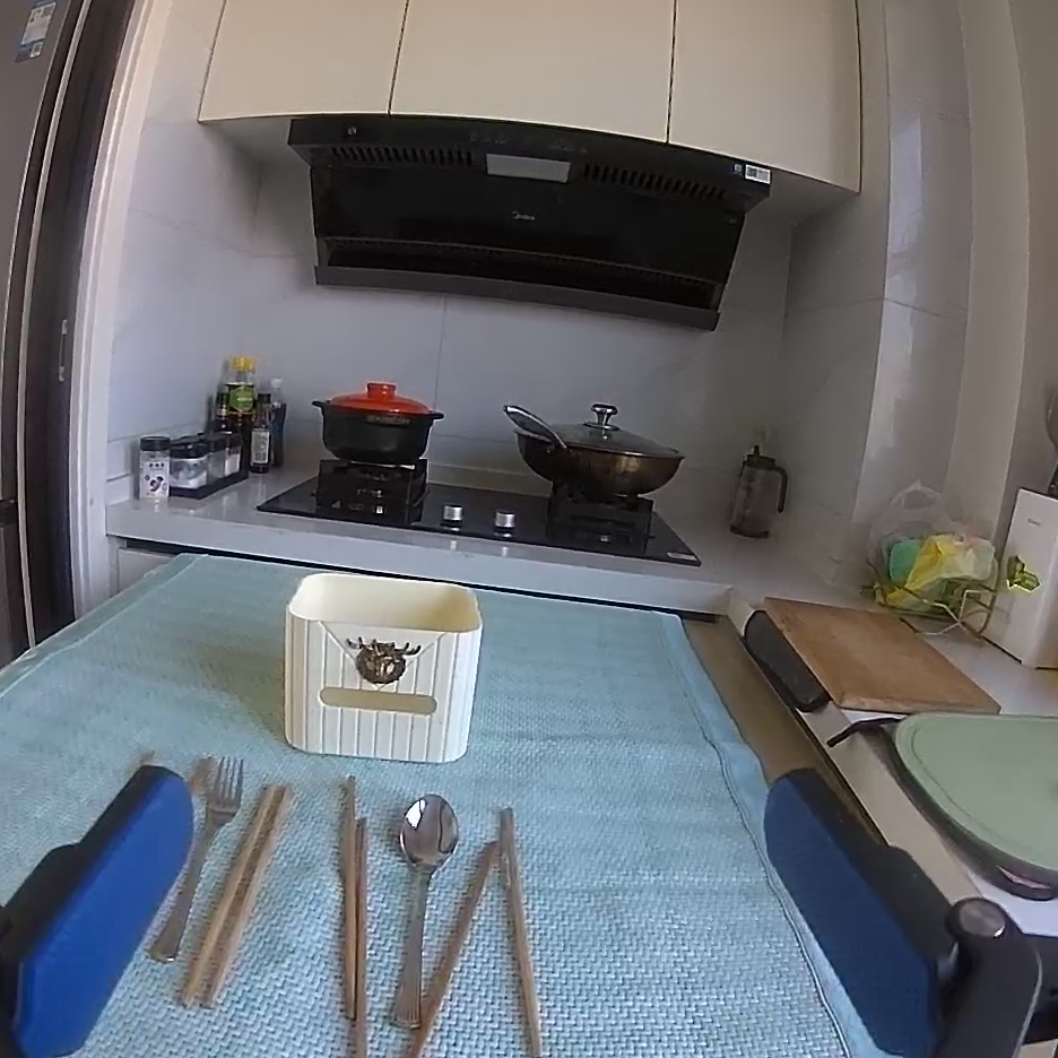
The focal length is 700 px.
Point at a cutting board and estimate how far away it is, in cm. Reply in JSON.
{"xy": [867, 657], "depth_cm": 69.7}
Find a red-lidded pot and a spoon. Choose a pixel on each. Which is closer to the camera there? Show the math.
Red-lidded pot: at (376, 427), depth ~ 121.9 cm
Spoon: at (427, 830), depth ~ 45.9 cm
Comparison: 45.9 < 121.9
Closer: spoon
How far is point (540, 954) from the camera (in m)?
0.37
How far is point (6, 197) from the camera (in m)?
0.85
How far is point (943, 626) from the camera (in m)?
0.88
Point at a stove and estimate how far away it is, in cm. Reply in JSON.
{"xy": [565, 519], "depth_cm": 122.3}
